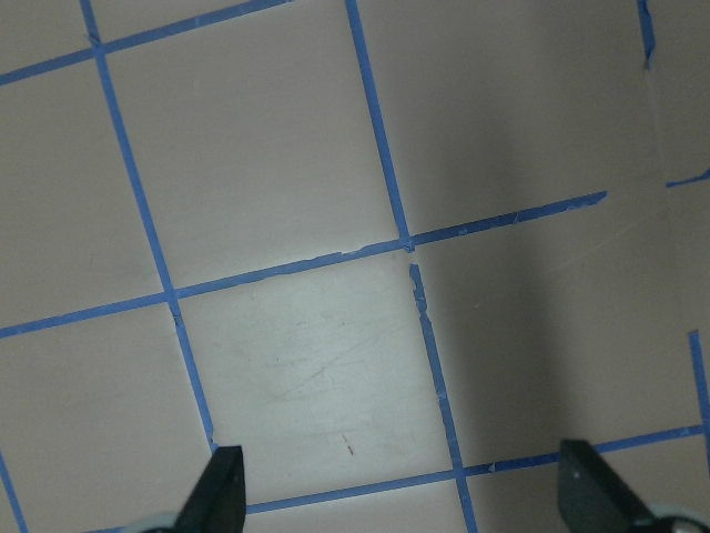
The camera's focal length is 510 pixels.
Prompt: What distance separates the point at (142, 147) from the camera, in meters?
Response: 0.491

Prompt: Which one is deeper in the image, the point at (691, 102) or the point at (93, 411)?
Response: point at (93, 411)

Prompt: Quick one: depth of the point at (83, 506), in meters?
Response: 0.554

